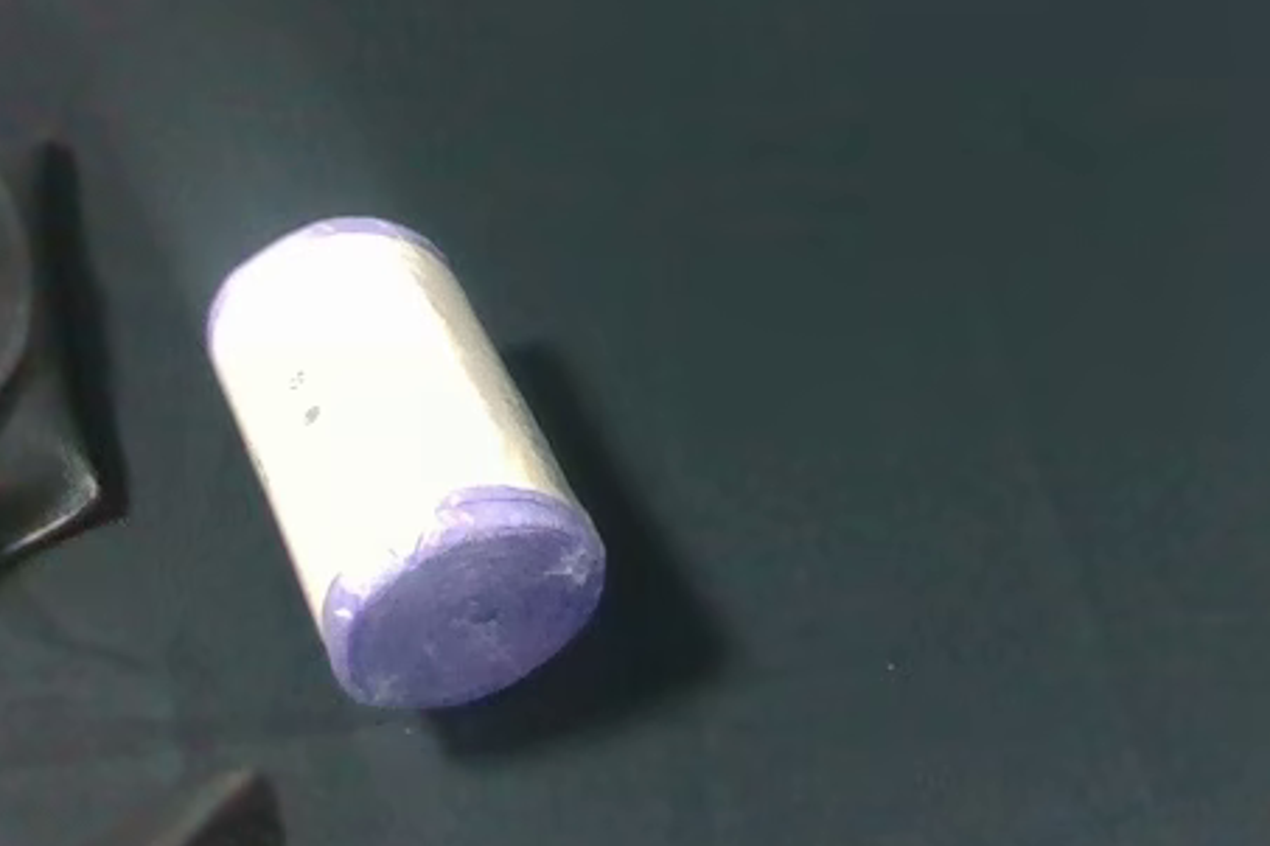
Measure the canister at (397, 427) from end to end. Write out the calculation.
Physical size ≈ 13.1 cm
Edge pixels: (317, 222), (500, 691)
Apparent size = √((500 − 317)² + (691 − 222)²) = 503 px
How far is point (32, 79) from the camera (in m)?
0.58
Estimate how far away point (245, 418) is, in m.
0.43
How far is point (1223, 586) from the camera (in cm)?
42.8
